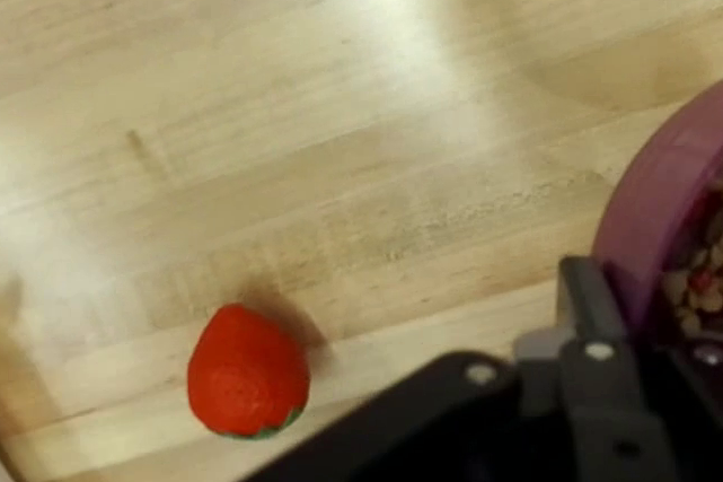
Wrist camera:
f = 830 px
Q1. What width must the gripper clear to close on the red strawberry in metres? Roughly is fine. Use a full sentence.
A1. To grasp the red strawberry, the gripper must open about 0.04 meters.

